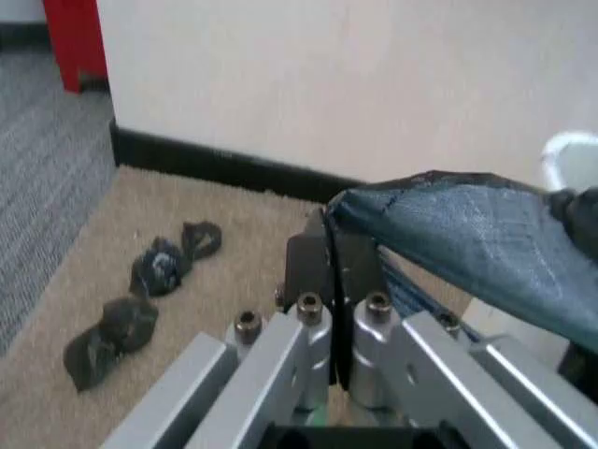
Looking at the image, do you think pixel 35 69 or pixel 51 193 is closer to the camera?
pixel 51 193

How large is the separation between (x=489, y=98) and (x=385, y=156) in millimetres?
166

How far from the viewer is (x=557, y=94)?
463 millimetres

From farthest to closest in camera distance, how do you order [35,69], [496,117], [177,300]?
[35,69], [496,117], [177,300]

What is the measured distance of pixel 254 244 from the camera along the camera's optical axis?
0.483m

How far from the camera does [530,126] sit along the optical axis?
490mm

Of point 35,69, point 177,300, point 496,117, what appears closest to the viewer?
point 177,300

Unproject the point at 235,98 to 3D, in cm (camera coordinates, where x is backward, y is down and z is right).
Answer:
(-47.9, -15.2, -9.7)

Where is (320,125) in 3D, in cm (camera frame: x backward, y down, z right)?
(-49.9, -12.4, 3.9)

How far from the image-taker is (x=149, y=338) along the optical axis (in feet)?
1.193

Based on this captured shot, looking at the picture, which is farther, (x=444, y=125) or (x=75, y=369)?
(x=444, y=125)

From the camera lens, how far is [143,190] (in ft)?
1.664

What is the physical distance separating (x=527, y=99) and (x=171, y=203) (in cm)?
57.8

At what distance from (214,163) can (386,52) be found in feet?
1.010

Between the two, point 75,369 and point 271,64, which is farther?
point 271,64

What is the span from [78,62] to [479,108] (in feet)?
2.465

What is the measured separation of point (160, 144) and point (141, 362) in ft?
0.934

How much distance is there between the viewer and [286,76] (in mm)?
459

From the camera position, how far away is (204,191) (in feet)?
1.741

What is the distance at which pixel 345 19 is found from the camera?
0.418 m

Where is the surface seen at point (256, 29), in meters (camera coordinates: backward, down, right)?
(-0.427, -0.209, -0.058)

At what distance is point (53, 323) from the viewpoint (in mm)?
353

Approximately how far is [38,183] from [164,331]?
0.309 meters
